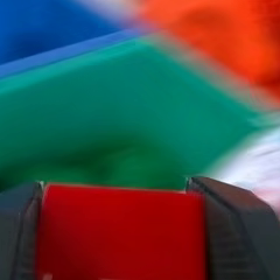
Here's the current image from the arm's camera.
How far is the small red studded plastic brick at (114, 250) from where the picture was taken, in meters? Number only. 0.084
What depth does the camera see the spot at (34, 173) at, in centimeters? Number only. 25.6
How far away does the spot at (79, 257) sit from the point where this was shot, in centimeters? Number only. 8.3
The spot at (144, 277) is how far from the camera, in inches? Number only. 3.2
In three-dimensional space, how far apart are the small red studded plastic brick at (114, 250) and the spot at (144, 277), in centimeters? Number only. 0.7
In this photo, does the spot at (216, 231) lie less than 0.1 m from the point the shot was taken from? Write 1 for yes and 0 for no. 1
